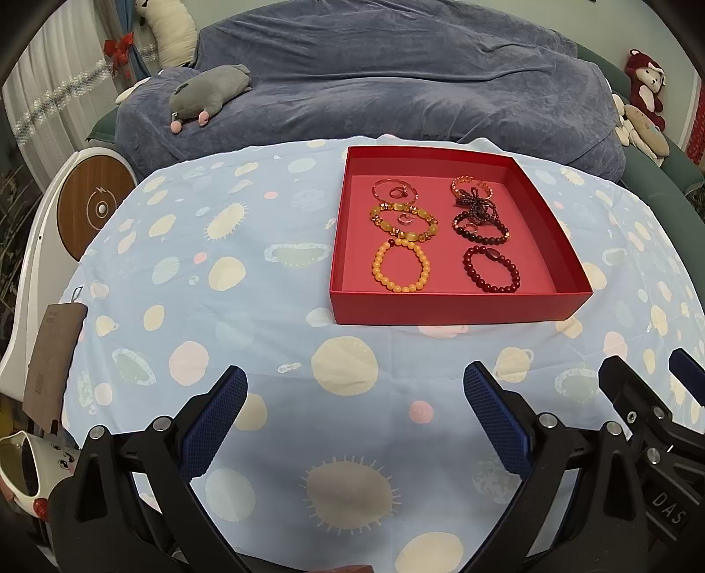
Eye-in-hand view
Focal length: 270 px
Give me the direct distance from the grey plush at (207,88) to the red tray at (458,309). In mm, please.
about 1133 millimeters
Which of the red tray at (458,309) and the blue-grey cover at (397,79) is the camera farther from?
the blue-grey cover
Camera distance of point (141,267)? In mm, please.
about 296 millimeters
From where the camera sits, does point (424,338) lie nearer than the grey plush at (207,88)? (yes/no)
yes
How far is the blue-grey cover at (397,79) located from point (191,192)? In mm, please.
about 940 millimeters
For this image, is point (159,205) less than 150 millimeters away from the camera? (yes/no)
no
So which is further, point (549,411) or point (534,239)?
point (534,239)
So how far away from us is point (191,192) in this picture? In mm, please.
about 392 millimeters
